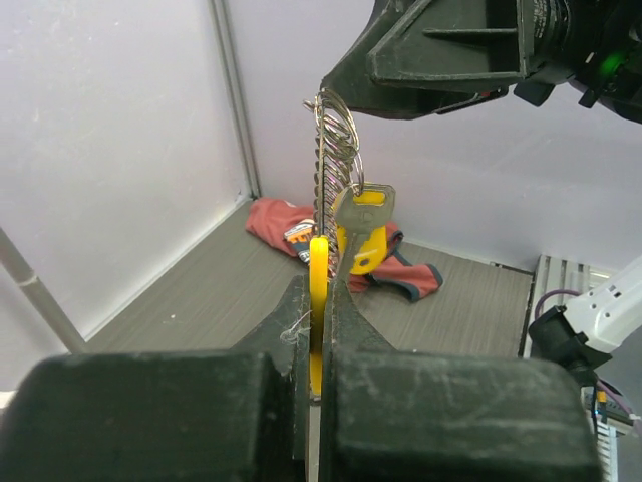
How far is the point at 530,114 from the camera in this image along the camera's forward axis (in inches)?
26.15

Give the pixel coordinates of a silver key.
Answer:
[359,206]

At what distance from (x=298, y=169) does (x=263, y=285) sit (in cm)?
33.0

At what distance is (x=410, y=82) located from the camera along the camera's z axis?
0.177 meters

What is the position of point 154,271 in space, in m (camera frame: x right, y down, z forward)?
(-0.363, 0.063, 0.855)

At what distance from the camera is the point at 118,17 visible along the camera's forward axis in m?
0.649

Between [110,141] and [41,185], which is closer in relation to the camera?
[41,185]

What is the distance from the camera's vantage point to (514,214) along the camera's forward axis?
0.784 meters

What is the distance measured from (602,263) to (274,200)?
2.397 ft

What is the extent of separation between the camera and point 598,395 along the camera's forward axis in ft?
1.890

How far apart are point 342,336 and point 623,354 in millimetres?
747

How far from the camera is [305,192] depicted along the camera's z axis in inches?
40.10

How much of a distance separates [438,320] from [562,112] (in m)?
0.405

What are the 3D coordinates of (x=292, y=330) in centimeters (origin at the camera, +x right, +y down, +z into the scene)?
(-0.7, 2.1, 9.4)

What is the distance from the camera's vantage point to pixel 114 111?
687mm

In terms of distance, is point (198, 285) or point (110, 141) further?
point (198, 285)

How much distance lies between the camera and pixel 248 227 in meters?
0.942

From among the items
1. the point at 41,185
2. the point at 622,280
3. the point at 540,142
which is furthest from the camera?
the point at 540,142
